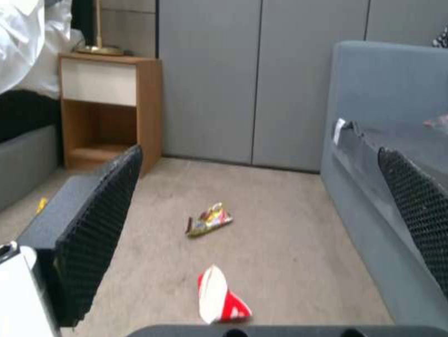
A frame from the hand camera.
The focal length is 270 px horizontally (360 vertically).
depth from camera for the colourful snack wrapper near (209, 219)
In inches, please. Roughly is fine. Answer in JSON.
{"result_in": 39}
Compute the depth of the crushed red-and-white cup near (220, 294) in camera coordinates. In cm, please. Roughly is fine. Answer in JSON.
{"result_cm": 61}
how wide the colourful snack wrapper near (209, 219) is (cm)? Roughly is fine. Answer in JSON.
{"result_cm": 7}
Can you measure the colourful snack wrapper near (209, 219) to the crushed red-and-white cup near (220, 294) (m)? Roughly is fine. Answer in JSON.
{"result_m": 0.38}
